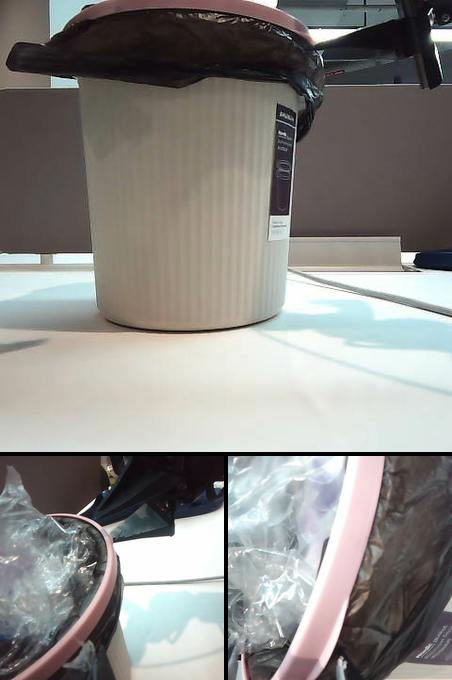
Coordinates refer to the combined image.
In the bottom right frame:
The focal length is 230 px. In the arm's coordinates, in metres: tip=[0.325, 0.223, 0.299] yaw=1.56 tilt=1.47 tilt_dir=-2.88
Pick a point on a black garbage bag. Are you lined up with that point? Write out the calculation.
Black garbage bag: pixel (406, 559)
Where the gripper would land if lowered vertically: (300, 654)
Offset right in the picture ≈ 0.041 m
Offset up in the picture ≈ 0.031 m
Picture right, in the arm's axes = (cos(yaw), sin(yaw)) = (cos(1.56), sin(1.56)) = (0.011, 1.000)
Picture up, in the arm's axes = (-sin(yaw), cos(yaw)) = (-1.000, 0.011)
Move = offset right · picture right + offset up · picture up = 0.041 · (0.011, 1.000) + 0.031 · (-1.000, 0.011) = (-0.031, 0.041) m
New position = tip + move = (0.325, 0.223) + (-0.031, 0.041) = (0.294, 0.264) m
Length of the move = √((-0.031)² + 0.041²) = 0.051 m
Lined up (within 0.02 m)? 0.051 ≥ 0.02, so no
